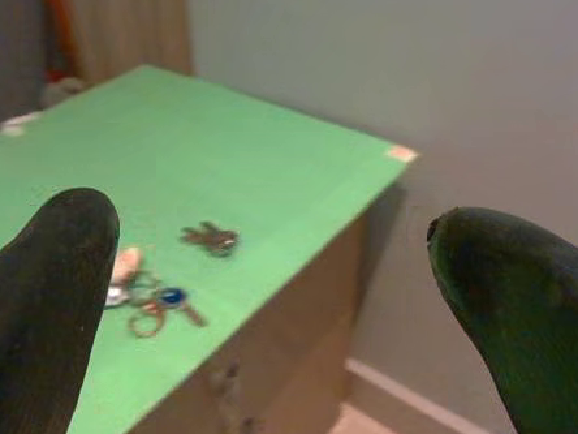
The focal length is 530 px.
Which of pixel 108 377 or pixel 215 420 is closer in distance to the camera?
pixel 108 377

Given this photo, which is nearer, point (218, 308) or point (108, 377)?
point (108, 377)

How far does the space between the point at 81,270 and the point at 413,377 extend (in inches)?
32.01

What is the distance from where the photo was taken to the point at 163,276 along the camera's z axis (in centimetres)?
42.7

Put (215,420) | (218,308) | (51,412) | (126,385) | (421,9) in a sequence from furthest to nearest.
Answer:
(421,9)
(215,420)
(218,308)
(126,385)
(51,412)

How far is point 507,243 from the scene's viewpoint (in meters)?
0.085

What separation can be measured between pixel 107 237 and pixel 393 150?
513mm

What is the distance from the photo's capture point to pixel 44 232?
7.8 cm

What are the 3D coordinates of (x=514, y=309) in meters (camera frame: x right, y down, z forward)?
(0.034, 0.014, 0.083)

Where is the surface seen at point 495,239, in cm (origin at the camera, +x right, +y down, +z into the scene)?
(3.3, 0.4, 8.8)

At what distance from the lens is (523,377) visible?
0.267 ft

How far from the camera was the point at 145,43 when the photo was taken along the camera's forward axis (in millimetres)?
961

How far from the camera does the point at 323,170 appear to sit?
1.811 ft

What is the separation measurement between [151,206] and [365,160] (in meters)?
0.226

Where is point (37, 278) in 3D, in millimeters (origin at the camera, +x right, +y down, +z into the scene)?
(-33, 8, 67)

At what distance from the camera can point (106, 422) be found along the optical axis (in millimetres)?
328

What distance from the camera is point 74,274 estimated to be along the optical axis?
0.077 metres

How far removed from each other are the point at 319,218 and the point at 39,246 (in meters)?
0.420

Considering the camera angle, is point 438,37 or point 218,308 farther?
point 438,37

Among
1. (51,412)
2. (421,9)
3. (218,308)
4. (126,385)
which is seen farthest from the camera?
(421,9)

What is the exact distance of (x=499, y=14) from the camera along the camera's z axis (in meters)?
0.485

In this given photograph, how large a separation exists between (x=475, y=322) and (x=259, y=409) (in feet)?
1.633

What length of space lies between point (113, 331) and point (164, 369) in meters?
0.054
